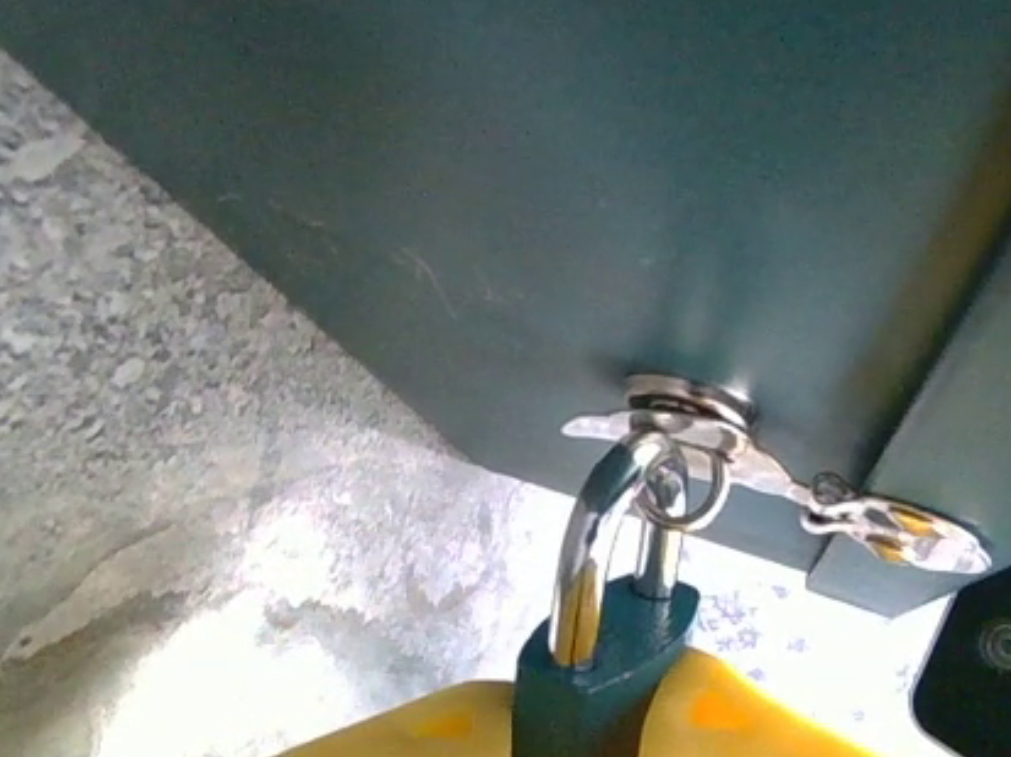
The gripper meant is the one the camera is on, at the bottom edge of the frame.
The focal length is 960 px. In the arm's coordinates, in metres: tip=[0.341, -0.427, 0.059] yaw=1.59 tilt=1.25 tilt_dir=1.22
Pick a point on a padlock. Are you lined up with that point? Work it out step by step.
Padlock: at (598, 660)
Spot straight below the gripper: (215, 603)
Offset right in the image ≈ 0.001 m
Offset up in the image ≈ 0.013 m, ignoring height (the point only appears below the landing spot because of the viewpoint)
Image right, in the arm's axes = (cos(yaw), sin(yaw)) = (cos(1.59), sin(1.59)) = (-0.019, 1.000)
Image up, in the arm's axes = (-sin(yaw), cos(yaw)) = (-1.000, -0.019)
Move = offset right · image right + offset up · image up = 0.001 · (-0.019, 1.000) + 0.013 · (-1.000, -0.019) = (-0.013, 0.001) m
Target = tip + move = (0.341, -0.427) + (-0.013, 0.001) = (0.328, -0.426) m
Length of the move = √((-0.013)² + 0.001²) = 0.013 m
Lined up (within 0.02 m)? 0.013 < 0.02, so yes
